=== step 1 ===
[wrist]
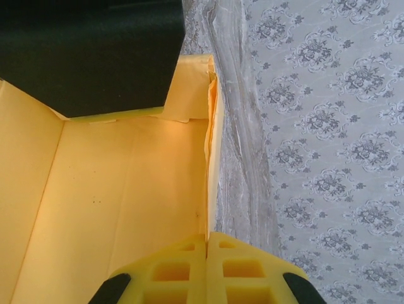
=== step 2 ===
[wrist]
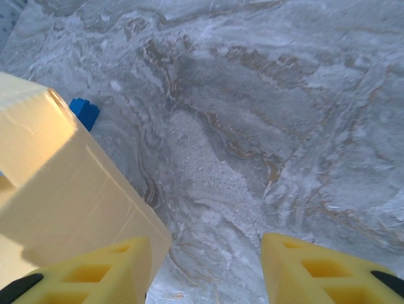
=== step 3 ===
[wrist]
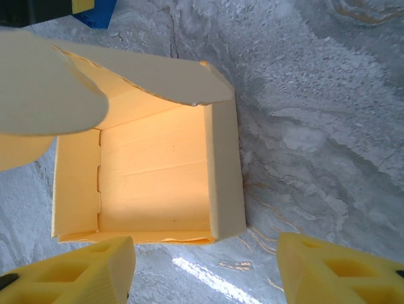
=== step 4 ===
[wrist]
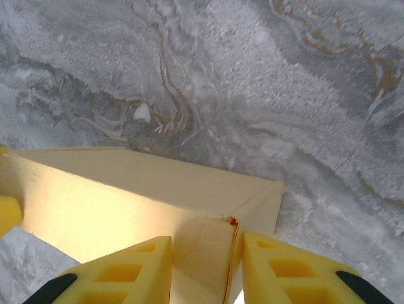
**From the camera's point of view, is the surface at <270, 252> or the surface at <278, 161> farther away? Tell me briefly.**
Farther: the surface at <278, 161>

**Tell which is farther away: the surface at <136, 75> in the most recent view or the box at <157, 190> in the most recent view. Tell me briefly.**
The surface at <136, 75> in the most recent view is further away.

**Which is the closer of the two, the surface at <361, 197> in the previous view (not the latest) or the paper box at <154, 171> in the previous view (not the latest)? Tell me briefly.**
The closer one is the surface at <361, 197> in the previous view (not the latest).

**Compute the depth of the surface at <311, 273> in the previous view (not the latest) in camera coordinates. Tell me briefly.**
The surface at <311, 273> in the previous view (not the latest) sits about 6.6 cm away.

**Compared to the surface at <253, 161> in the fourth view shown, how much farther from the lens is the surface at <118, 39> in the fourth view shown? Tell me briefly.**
Depth difference is 7.9 cm.

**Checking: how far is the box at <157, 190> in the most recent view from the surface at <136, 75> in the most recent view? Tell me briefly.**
17.9 cm

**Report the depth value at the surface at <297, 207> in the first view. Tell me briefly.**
The surface at <297, 207> in the first view sits about 48.7 cm away.

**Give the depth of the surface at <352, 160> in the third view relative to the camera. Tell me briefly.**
It's about 13.8 cm away.

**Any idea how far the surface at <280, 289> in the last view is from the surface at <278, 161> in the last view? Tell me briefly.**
Somewhere around 13.5 cm.

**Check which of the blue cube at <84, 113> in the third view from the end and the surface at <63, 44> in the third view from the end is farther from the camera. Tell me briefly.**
The surface at <63, 44> in the third view from the end.

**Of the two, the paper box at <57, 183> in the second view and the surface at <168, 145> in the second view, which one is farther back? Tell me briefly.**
The surface at <168, 145> in the second view sits farther back.

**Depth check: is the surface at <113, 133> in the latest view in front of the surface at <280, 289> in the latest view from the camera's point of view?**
No

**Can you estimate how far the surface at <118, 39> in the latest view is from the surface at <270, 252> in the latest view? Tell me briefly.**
About 27.5 cm, straight-line.

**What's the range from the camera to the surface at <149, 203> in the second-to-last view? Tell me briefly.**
20.5 cm or so.

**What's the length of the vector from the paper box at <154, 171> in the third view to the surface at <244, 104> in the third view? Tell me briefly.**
They're about 9.1 cm apart.

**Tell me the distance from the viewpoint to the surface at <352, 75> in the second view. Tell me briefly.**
I'd estimate 26.6 cm.

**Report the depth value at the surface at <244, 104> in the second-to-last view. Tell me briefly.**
The camera is 17.6 cm from the surface at <244, 104> in the second-to-last view.

